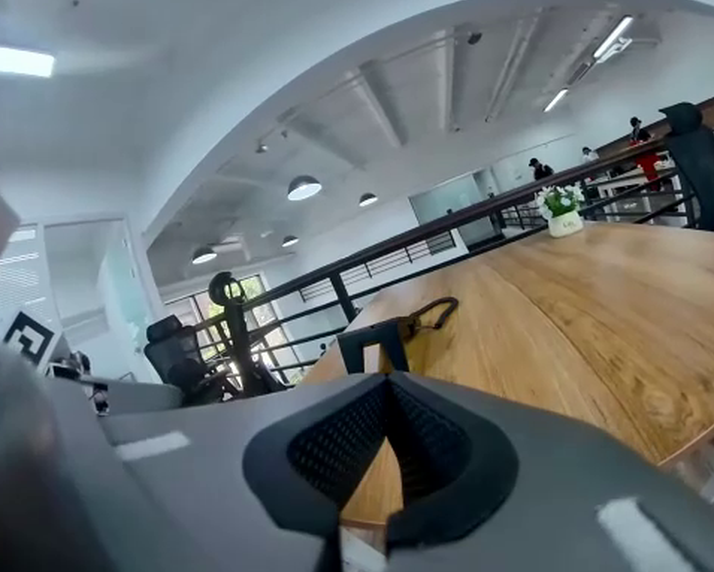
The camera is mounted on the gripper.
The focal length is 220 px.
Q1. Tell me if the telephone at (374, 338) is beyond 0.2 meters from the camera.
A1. Yes.

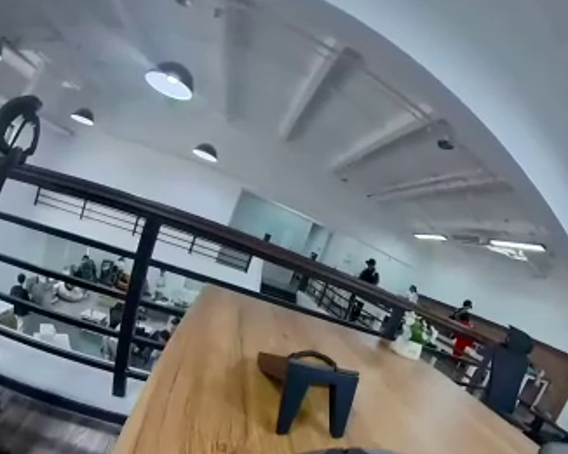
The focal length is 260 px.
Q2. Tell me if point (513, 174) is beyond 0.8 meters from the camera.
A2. Yes.

